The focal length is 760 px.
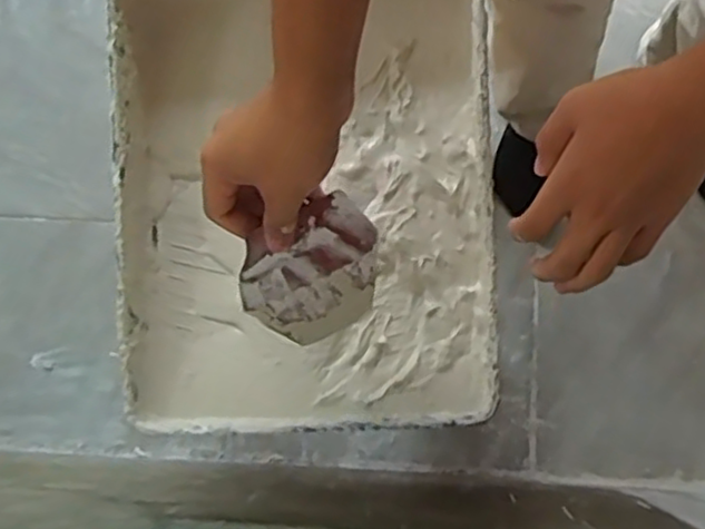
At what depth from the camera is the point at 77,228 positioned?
105.5 cm

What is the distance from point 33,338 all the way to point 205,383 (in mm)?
557

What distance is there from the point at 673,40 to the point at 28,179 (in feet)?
2.845

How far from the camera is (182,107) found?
60.5 centimetres

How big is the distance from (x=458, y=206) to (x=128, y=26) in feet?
0.917

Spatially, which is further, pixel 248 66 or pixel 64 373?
pixel 64 373

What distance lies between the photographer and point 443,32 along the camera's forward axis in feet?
1.886

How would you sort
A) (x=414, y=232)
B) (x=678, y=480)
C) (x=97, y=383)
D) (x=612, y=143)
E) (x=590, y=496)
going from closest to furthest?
(x=612, y=143)
(x=414, y=232)
(x=590, y=496)
(x=678, y=480)
(x=97, y=383)

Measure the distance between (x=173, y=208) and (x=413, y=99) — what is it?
206 millimetres

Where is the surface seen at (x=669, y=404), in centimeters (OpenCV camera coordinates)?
(41.0, 18.1, 96.2)

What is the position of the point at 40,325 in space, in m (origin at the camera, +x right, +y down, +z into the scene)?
(-0.415, 0.080, 1.052)

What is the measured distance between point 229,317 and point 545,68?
1.671 ft

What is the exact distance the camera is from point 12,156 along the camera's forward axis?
3.527 feet

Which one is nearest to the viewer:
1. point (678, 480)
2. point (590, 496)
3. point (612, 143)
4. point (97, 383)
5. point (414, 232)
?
point (612, 143)

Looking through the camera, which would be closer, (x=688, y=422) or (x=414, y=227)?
(x=414, y=227)

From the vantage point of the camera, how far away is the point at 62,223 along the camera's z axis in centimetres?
106.0

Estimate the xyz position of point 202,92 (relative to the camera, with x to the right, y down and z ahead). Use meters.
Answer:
(-0.120, -0.138, 0.610)

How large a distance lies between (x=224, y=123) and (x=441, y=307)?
219mm

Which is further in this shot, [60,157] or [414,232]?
[60,157]

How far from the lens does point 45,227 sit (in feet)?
3.481

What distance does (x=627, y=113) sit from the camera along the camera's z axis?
38.6 cm

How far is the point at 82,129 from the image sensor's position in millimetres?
1087

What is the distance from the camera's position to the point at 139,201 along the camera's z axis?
596mm
